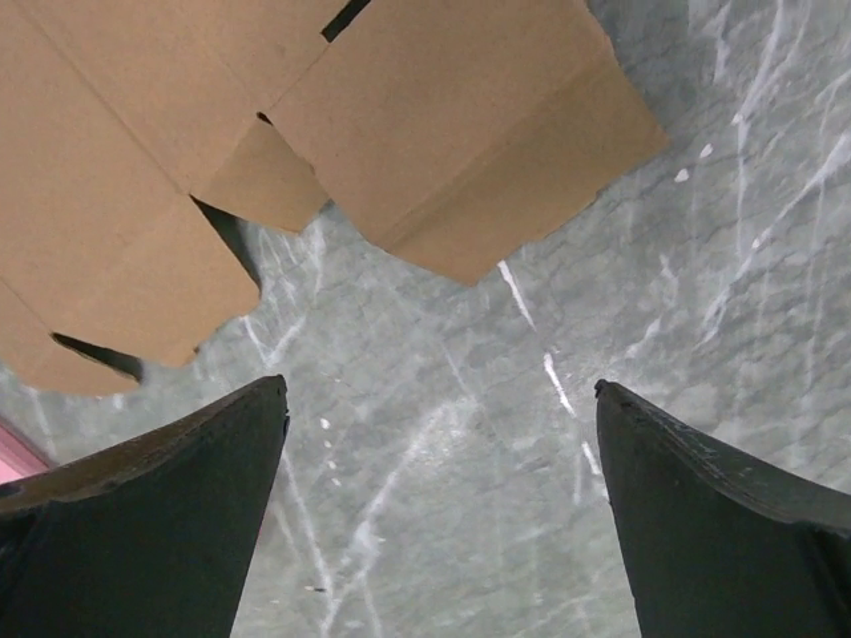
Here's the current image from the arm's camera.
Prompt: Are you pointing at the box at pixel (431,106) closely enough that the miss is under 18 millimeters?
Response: no

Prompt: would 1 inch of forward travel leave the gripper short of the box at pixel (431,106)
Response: yes

